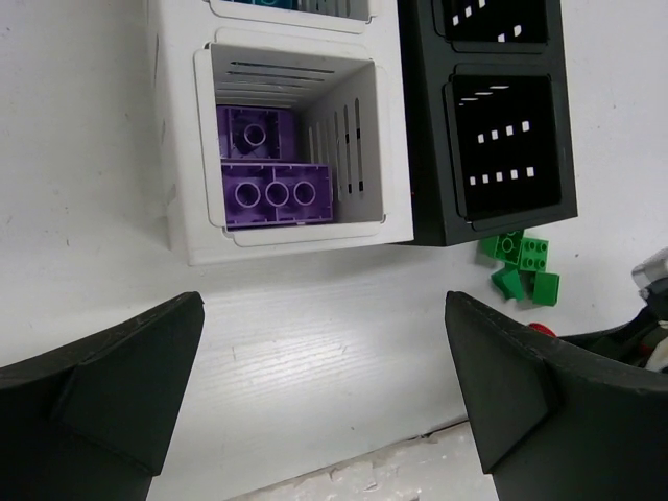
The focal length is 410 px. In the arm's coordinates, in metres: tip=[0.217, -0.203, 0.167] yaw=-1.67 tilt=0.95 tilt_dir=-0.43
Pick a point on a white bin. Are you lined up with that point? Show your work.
White bin: pixel (180, 157)
Going straight down, the gripper lands at: (238, 277)
Gap right in the picture ~ -0.046 m
Gap up in the picture ~ 0.055 m
Picture right, in the arm's axes = (cos(yaw), sin(yaw)) = (cos(-1.67), sin(-1.67)) = (-0.099, -0.995)
Picture up, in the arm's axes = (-sin(yaw), cos(yaw)) = (0.995, -0.099)
Move = gap right * picture right + gap up * picture up = -0.046 * (-0.099, -0.995) + 0.055 * (0.995, -0.099) = (0.059, 0.040) m
Goal = tip + move = (0.217, -0.203) + (0.059, 0.040) = (0.276, -0.163) m
Distance to move = sqrt(0.059**2 + 0.040**2) = 0.071 m
Lined up (within 0.02 m)? 0.071 >= 0.02, so no
